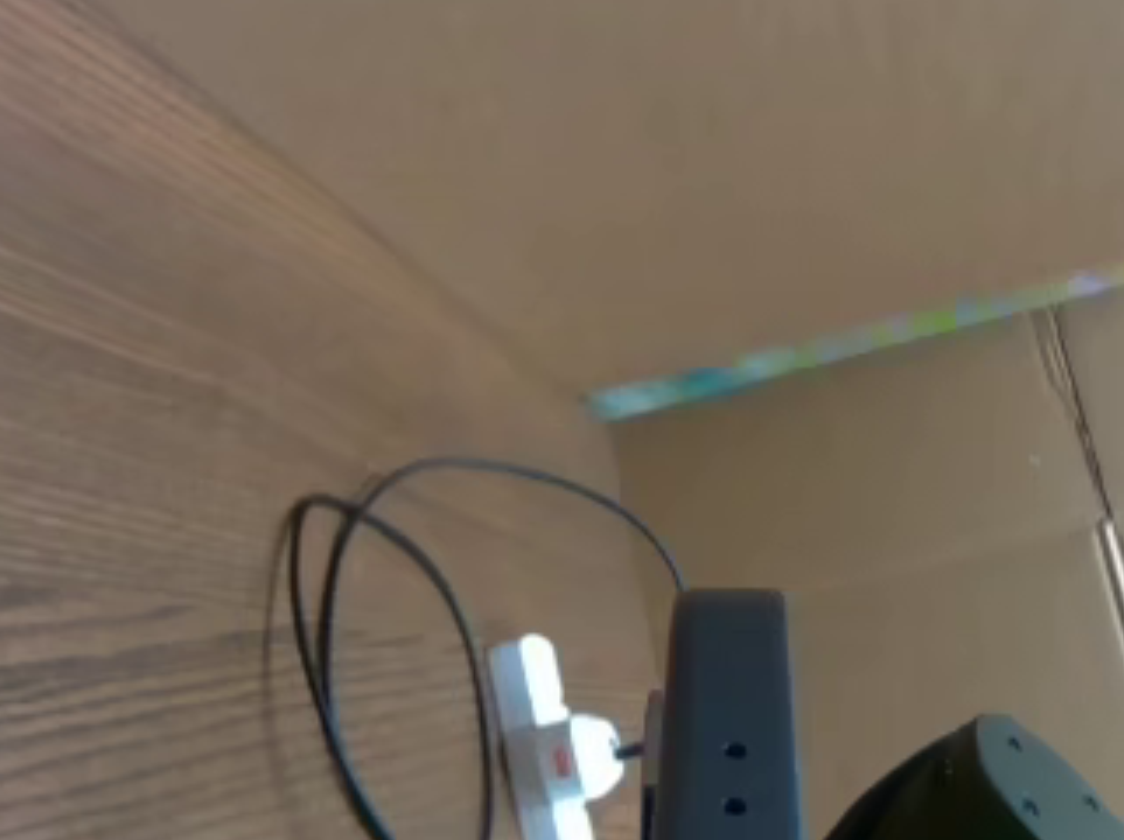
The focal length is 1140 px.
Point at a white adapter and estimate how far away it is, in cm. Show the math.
Position in the image: (565, 771)
Edge pixels: (514, 808), (611, 790)
Apparent span = √((611 - 514)² + (808 - 790)²) = 99 px
Actual span ≈ 6.0 cm
Depth = focal length × actual span / apparent span = 1140 × 6.0 / 99 = 69.1 cm
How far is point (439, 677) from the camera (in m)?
0.63
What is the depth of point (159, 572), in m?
0.42
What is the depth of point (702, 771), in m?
0.09
